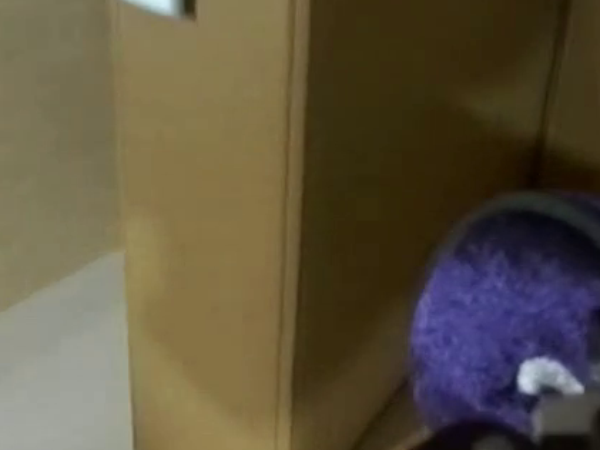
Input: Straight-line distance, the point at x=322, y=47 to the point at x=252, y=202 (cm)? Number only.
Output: 7.4
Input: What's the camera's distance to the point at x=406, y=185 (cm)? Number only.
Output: 49.4
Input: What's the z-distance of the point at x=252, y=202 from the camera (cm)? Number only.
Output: 43.7
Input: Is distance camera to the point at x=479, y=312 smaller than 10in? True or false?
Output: True
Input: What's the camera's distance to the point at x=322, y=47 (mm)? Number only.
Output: 400
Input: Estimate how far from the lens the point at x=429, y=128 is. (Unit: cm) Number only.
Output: 49.3
